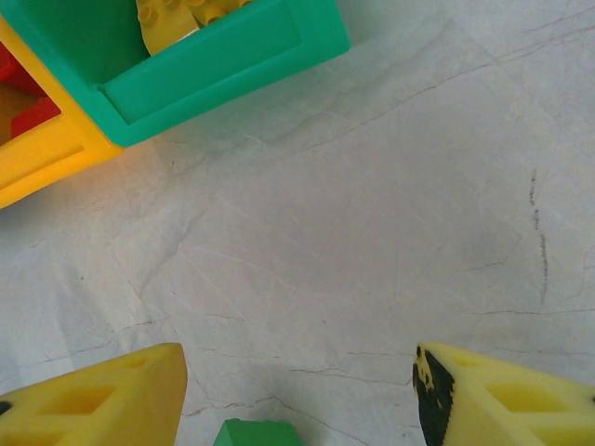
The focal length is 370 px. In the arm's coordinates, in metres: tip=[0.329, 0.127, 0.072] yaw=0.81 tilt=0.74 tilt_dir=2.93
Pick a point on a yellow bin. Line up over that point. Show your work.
Yellow bin: pixel (65, 144)
Spot straight below the gripper: (364, 331)
Gap right in the picture: about -0.140 m
Gap up in the picture: about 0.092 m
Picture right, in the arm's axes = (cos(yaw), sin(yaw)) = (cos(0.81), sin(0.81)) = (0.689, 0.724)
Picture up, in the arm's axes = (-sin(yaw), cos(yaw)) = (-0.724, 0.689)
Move = gap right * picture right + gap up * picture up = -0.140 * (0.689, 0.724) + 0.092 * (-0.724, 0.689) = (-0.163, -0.038) m
Goal = tip + move = (0.329, 0.127) + (-0.163, -0.038) = (0.166, 0.089) m
Length of the move = sqrt((-0.163)^2 + (-0.038)^2) = 0.167 m
Lined up before moving (within 0.02 m)? 0.167 >= 0.02, so no
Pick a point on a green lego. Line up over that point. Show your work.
Green lego: pixel (234, 426)
Spot straight below the gripper: (364, 331)
Gap right in the picture: about -0.048 m
Gap up in the picture: about -0.036 m
Picture right, in the arm's axes = (cos(yaw), sin(yaw)) = (cos(0.81), sin(0.81)) = (0.689, 0.724)
Picture up, in the arm's axes = (-sin(yaw), cos(yaw)) = (-0.724, 0.689)
Move = gap right * picture right + gap up * picture up = -0.048 * (0.689, 0.724) + (-0.036) * (-0.724, 0.689) = (-0.007, -0.060) m
Goal = tip + move = (0.329, 0.127) + (-0.007, -0.060) = (0.322, 0.067) m
Length of the move = sqrt((-0.007)^2 + (-0.060)^2) = 0.060 m
Lined up before moving (within 0.02 m)? 0.060 >= 0.02, so no
